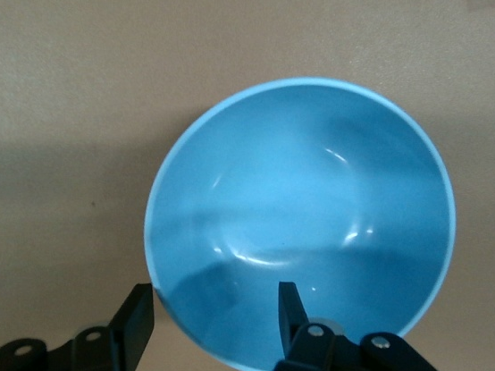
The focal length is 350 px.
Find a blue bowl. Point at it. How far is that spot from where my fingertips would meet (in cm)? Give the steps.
Where the fingertips would meet: at (216, 299), depth ~ 16.4 cm
Blue bowl: at (305, 181), depth ~ 19.5 cm
Forward = object depth - fingertip depth = 19.5 - 16.4 = 3.1 cm
Right of the fingertips ~ 4.8 cm
Down from the fingertips ~ -5.5 cm
Straight-line distance = sqrt(forward**2 + right**2 + down**2) = sqrt(3.1**2 + 4.8**2 + (-5.5)**2) = 7.9 cm
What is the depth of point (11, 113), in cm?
18.7
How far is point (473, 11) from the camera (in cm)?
19.3
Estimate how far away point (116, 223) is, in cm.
19.9
